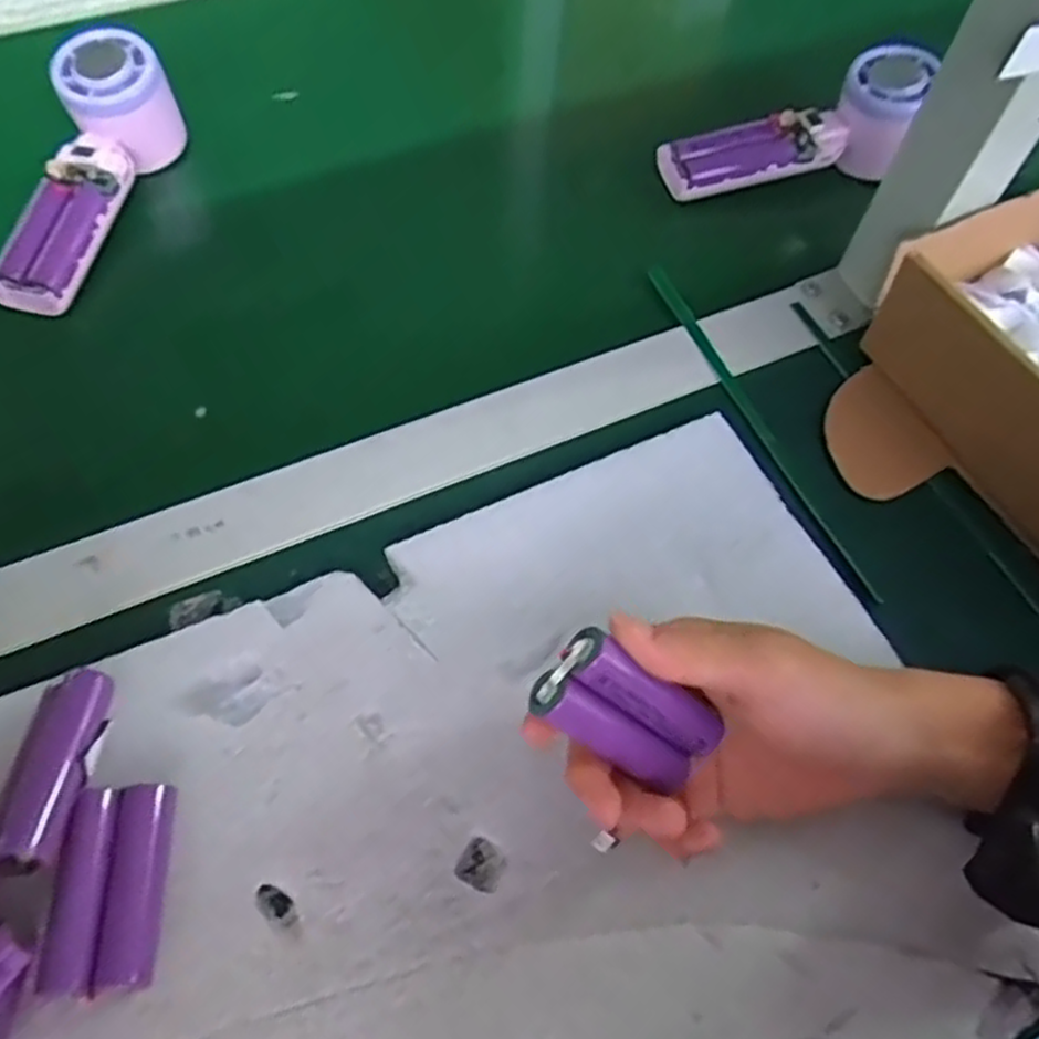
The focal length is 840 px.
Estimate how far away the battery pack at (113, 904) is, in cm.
29.5
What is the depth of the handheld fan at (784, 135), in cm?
51.4
